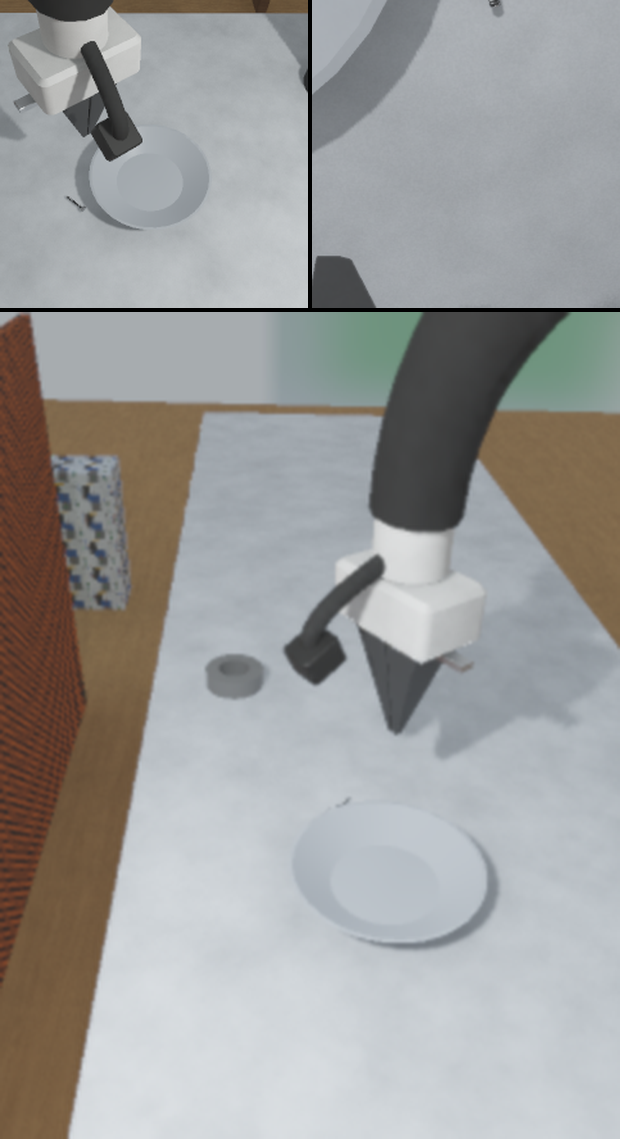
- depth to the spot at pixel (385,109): 0.188 m
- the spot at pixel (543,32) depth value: 0.180 m
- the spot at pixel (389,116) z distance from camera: 0.189 m
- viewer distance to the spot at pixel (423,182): 0.202 m
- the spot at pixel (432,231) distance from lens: 0.212 m
